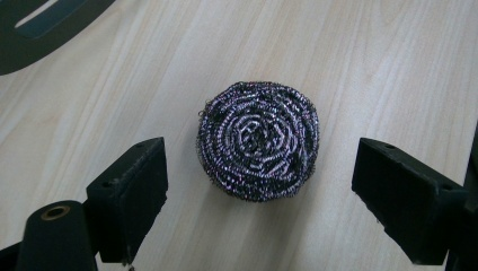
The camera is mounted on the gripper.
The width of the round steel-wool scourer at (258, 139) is 5.4 centimetres.
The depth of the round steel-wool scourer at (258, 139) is 10.4 centimetres.
